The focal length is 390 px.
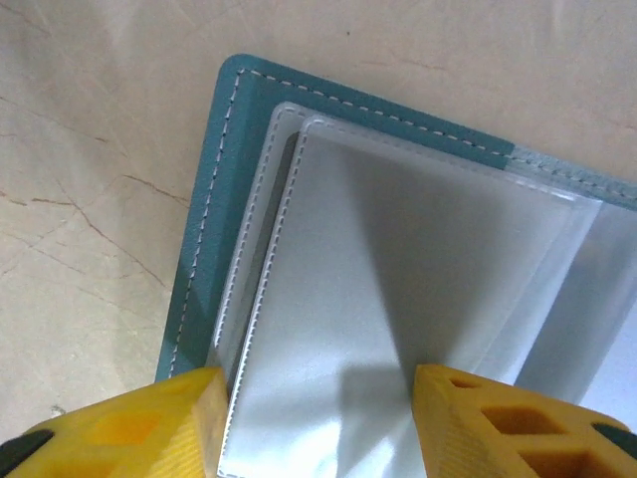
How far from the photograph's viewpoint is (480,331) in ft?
0.290

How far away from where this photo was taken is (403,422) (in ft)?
0.329

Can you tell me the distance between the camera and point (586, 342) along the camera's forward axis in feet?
0.297

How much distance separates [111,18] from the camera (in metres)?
0.080

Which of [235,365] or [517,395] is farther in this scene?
[235,365]

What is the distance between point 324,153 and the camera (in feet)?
0.274

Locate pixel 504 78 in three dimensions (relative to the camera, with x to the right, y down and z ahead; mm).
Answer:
(38, -33, 78)

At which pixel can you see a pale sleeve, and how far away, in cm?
(318, 418), 10.2 cm

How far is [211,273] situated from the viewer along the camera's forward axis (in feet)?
0.302

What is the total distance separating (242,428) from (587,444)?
0.258 feet

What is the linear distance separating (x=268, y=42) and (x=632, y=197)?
0.271 feet

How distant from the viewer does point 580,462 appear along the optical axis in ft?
0.191

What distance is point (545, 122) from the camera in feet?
0.261

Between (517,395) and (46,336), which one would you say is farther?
(46,336)

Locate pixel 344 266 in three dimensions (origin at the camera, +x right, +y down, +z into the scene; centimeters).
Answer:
(0.7, 0.6, 8.9)

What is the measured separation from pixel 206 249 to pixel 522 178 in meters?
0.071

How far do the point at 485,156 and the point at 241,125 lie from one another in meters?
0.051

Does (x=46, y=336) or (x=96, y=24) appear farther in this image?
(x=46, y=336)
